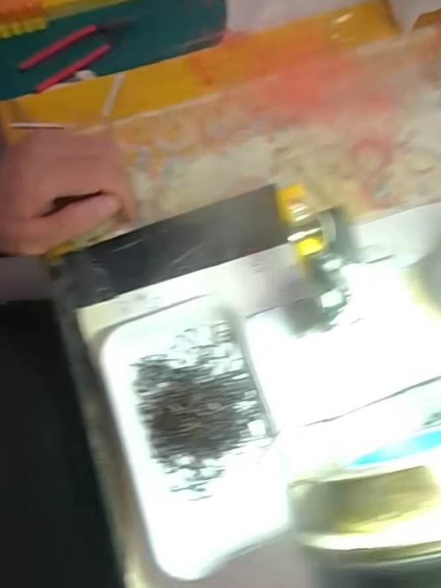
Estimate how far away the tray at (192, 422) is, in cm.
32.6
